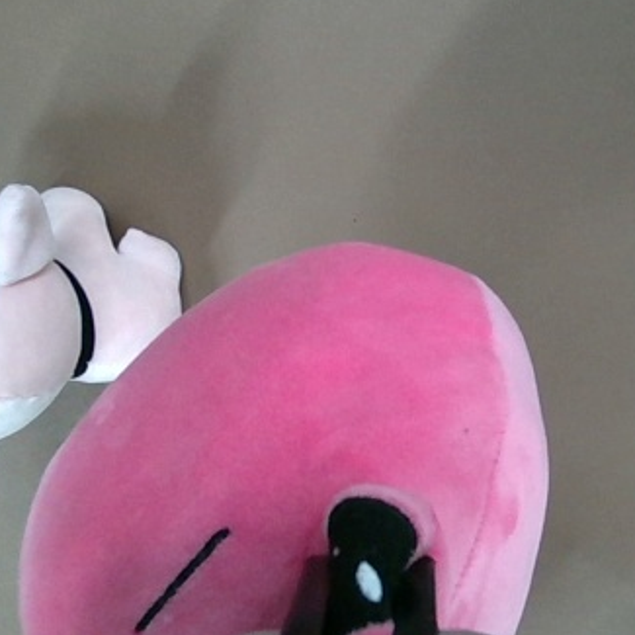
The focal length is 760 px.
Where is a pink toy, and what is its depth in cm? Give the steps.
Position in the image: (350, 385)
Endpoints: (81, 424), (530, 574)
Span in the image = sqrt((530 - 81)**2 + (574 - 424)**2) = 473 px
Physical span ~ 12.8 cm
Distance from the camera = focal length * physical span / span in the image = 760 * 12.8 / 473 = 20.6 cm
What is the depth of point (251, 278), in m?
0.221
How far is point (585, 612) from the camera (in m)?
0.600
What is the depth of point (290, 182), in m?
0.467
